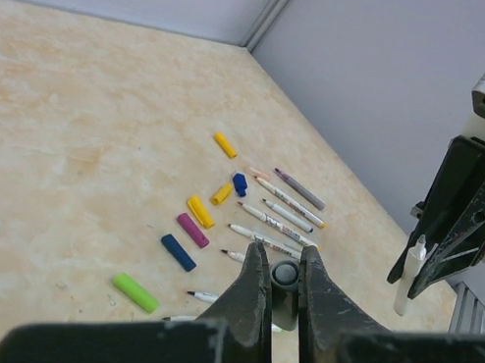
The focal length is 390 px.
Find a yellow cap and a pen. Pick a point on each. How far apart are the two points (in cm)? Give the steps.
Yellow cap: at (195, 204), depth ≈ 43.0 cm
Pen: at (283, 196), depth ≈ 56.4 cm
Gap in the image plane ≈ 9.7 cm
Depth gap = 56.4 - 43.0 = 13.4 cm
Straight-line distance = √(gap in the image plane² + depth gap²) = √(9.7² + 13.4²) = 16.5 cm
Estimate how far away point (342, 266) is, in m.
0.559
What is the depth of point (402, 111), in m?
0.793
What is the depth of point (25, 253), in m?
0.288
